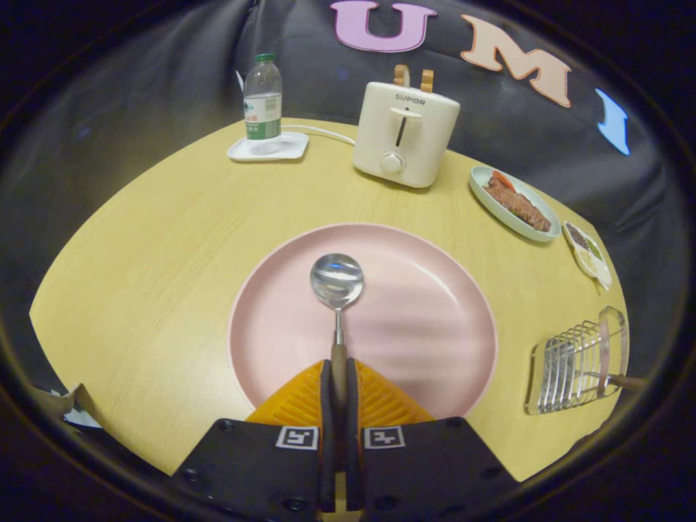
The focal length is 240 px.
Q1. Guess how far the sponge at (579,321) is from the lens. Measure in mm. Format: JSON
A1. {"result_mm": null}

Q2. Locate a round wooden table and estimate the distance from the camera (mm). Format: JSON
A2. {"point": [164, 240], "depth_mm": 231}

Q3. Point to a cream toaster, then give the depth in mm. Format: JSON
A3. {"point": [404, 134], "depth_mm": 268}

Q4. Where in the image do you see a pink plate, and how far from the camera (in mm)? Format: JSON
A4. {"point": [425, 320], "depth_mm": 198}

